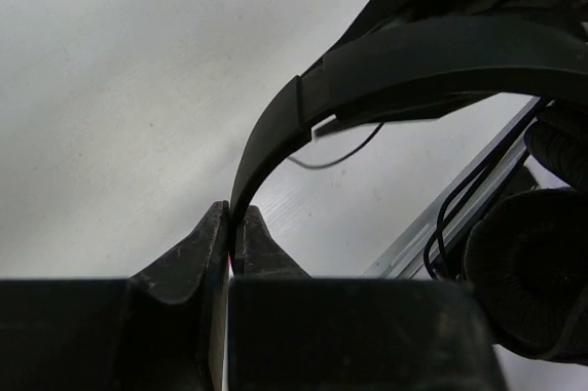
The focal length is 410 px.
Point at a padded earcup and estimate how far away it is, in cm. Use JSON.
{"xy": [524, 266], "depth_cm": 16.7}
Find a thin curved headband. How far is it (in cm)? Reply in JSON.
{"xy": [425, 69], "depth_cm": 8.3}
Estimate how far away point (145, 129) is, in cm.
39.7
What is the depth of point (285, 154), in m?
0.099
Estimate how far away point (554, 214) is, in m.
0.164
